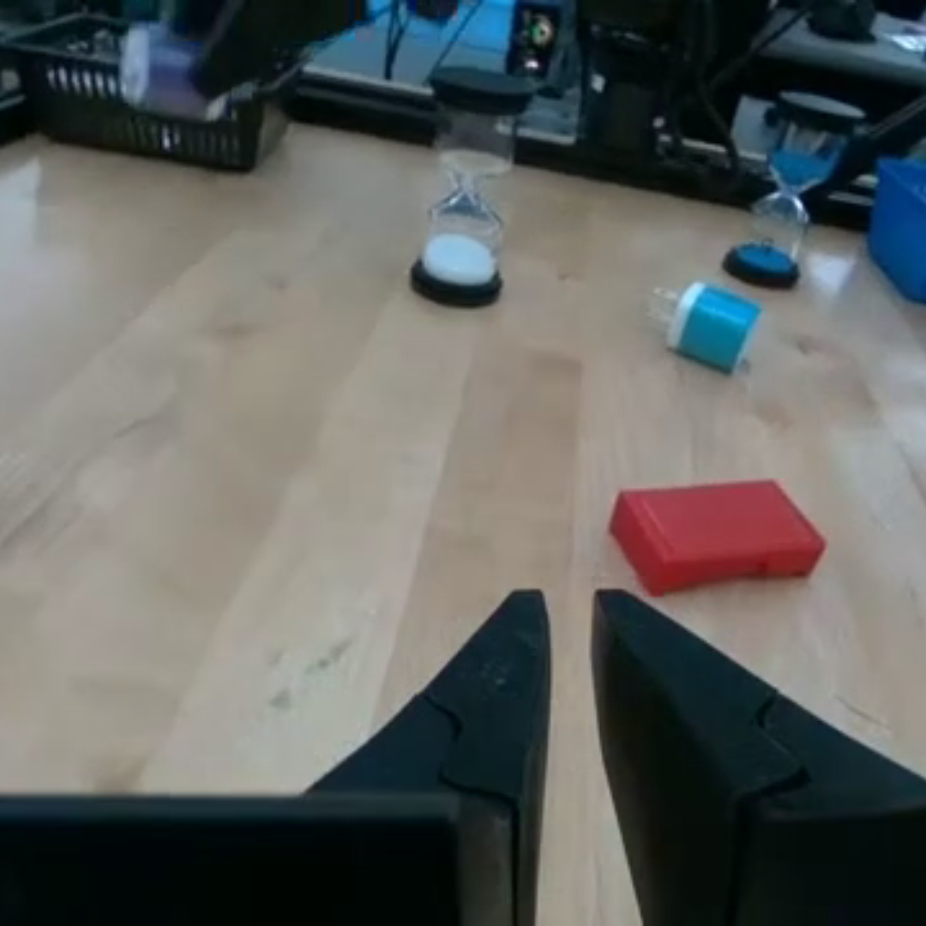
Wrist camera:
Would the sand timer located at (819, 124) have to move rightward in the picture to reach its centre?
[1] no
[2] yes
[1] no
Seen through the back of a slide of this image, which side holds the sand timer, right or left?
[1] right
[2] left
[2] left
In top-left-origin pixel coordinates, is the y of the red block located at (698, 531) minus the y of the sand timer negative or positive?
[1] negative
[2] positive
[2] positive
